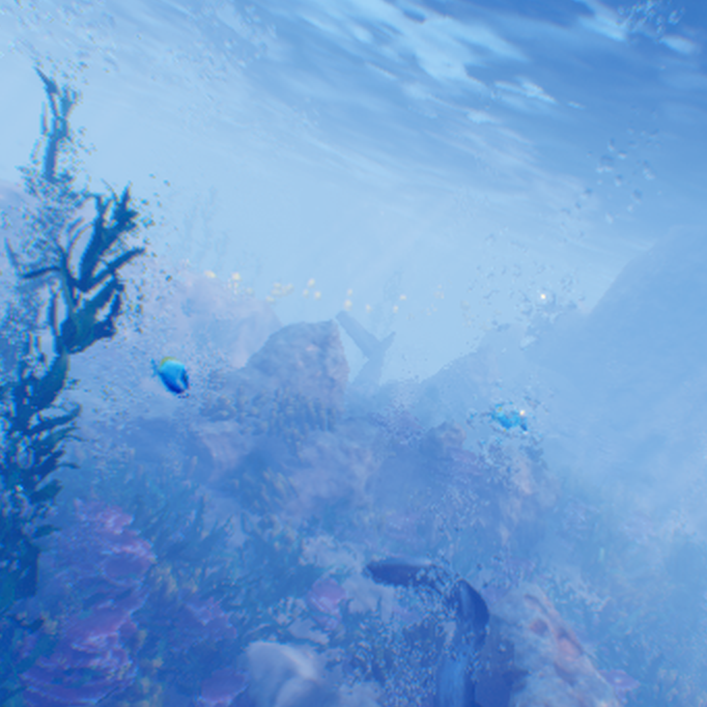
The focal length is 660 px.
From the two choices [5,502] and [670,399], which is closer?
[5,502]

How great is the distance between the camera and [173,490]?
14.0 m

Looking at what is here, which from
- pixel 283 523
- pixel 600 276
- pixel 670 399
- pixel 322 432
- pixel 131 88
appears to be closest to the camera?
pixel 283 523

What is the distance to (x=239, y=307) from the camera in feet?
84.1

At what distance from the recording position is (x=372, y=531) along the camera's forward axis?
579 inches

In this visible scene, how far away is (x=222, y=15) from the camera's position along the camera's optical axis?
2343 centimetres

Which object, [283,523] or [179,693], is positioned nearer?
[179,693]

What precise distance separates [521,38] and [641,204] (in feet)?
42.5

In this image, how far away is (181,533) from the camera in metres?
12.8

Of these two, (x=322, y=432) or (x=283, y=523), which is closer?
(x=283, y=523)

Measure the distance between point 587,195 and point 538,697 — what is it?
24.5 m

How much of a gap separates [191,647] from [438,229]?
5436 centimetres

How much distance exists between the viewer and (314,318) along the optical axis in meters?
58.8

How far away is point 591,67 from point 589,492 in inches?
487

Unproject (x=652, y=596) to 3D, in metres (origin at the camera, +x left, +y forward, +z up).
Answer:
(-7.41, 15.19, -6.03)

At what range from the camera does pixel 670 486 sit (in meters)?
24.6

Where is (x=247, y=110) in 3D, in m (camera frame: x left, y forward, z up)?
(5.44, 38.62, 13.17)

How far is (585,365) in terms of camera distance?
29918mm

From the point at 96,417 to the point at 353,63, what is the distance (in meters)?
14.5

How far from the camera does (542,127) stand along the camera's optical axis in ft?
71.2

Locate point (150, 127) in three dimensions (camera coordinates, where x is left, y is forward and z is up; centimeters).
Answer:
(1762, 6466, 2009)

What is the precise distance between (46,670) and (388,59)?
61.1 feet

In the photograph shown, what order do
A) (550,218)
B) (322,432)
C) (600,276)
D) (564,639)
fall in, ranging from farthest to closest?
(600,276) > (550,218) > (322,432) > (564,639)
